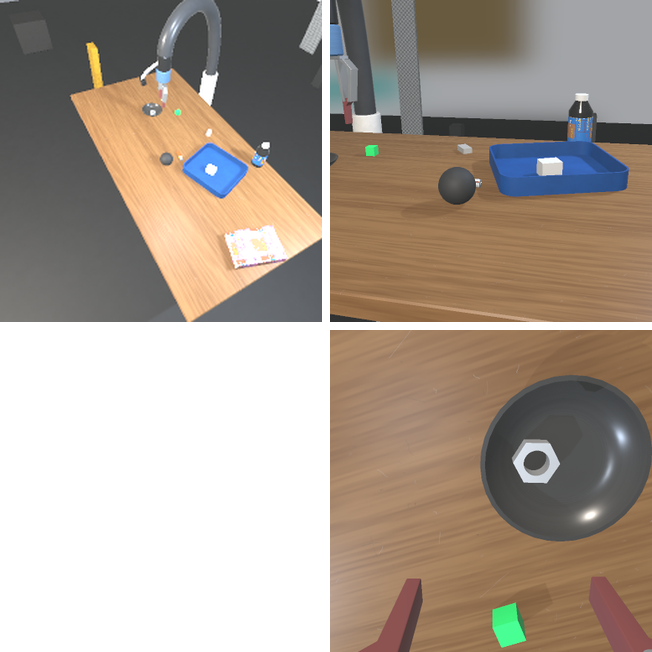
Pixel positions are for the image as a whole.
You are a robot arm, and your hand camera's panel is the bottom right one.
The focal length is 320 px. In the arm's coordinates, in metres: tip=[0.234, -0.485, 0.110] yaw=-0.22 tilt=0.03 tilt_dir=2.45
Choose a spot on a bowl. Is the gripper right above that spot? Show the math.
Bowl: at (584, 449)
Spot straight below the gripper: (501, 510)
Gap right in the image ~ 0.055 m
Gap up in the image ~ 0.045 m
Image right, in the arm's axes = (cos(yaw), sin(yaw)) = (cos(-0.22), sin(-0.22)) = (0.976, -0.218)
Image up, in the arm's axes = (-sin(yaw), cos(yaw)) = (0.218, 0.976)
Move = gap right * image right + gap up * image up = 0.055 * (0.976, -0.218) + 0.045 * (0.218, 0.976) = (0.063, 0.032) m
Target = tip + move = (0.234, -0.485) + (0.063, 0.032) = (0.297, -0.453) m
Length of the move = sqrt(0.063**2 + 0.032**2) = 0.071 m
Lined up (within 0.02 m)? 0.071 >= 0.02, so no
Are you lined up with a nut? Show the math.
Nut: at (541, 472)
Spot straight below the gripper: (501, 510)
Gap right in the image ~ 0.027 m
Gap up in the image ~ 0.033 m
Image right, in the arm's axes = (cos(yaw), sin(yaw)) = (cos(-0.22), sin(-0.22)) = (0.976, -0.218)
Image up, in the arm's axes = (-sin(yaw), cos(yaw)) = (0.218, 0.976)
Move = gap right * image right + gap up * image up = 0.027 * (0.976, -0.218) + 0.033 * (0.218, 0.976) = (0.034, 0.026) m
Target = tip + move = (0.234, -0.485) + (0.034, 0.026) = (0.268, -0.459) m
Length of the move = sqrt(0.034**2 + 0.026**2) = 0.043 m
Lined up (within 0.02 m)? 0.043 >= 0.02, so no
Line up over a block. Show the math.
Block: at (508, 625)
Spot straight below the gripper: (501, 510)
Gap right in the image ~ 0.006 m
Gap up in the image ~ -0.084 m
Image right, in the arm's axes = (cos(yaw), sin(yaw)) = (cos(-0.22), sin(-0.22)) = (0.976, -0.218)
Image up, in the arm's axes = (-sin(yaw), cos(yaw)) = (0.218, 0.976)
Move = gap right * image right + gap up * image up = 0.006 * (0.976, -0.218) + (-0.084) * (0.218, 0.976) = (-0.012, -0.083) m
Target = tip + move = (0.234, -0.485) + (-0.012, -0.083) = (0.222, -0.568) m
Length of the move = sqrt((-0.012)**2 + (-0.083)**2) = 0.084 m
Lined up before the move (within 0.02 m)? 0.084 >= 0.02, so no
